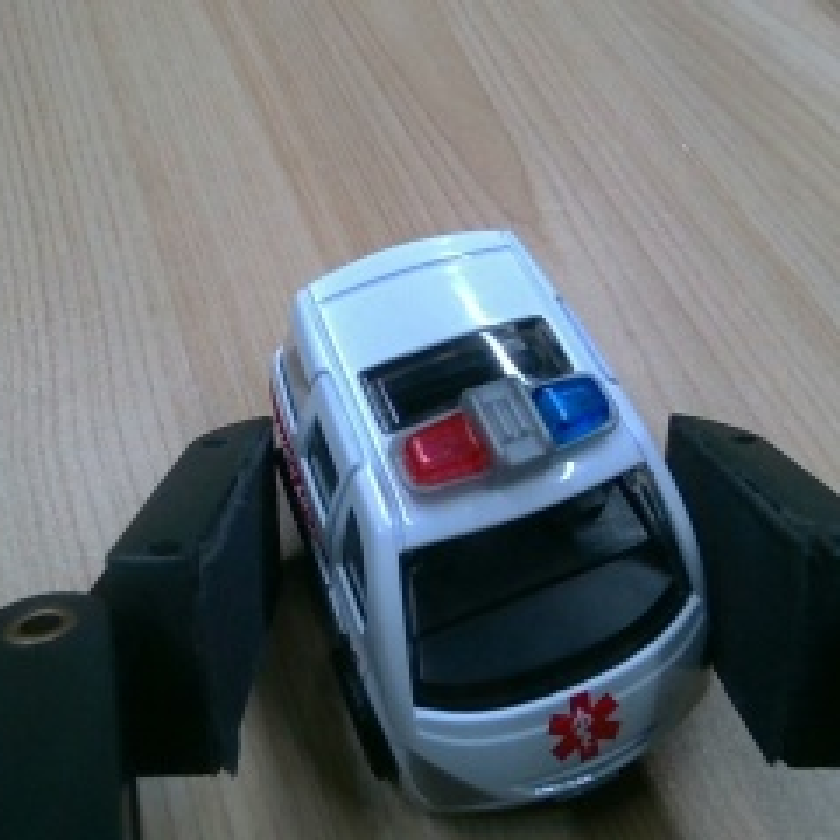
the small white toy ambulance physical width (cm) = 3.7
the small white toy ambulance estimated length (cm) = 6.7
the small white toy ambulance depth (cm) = 8.2
